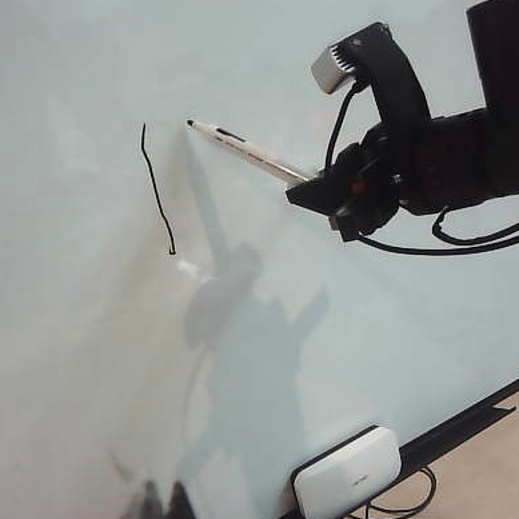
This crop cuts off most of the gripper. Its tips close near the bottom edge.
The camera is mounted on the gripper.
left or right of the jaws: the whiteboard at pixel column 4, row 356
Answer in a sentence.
From the hand's current position, the whiteboard is to the left.

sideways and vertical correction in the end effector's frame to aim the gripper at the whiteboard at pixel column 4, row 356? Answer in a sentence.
The in-plane displacement from the gripper axis to the whiteboard at pixel column 4, row 356 amounts to 0.168 metres left and 0.227 metres down.

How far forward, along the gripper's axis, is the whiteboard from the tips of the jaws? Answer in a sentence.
Depth-wise, along the approach, the whiteboard lies in front of the fingers by 0.327 metres.

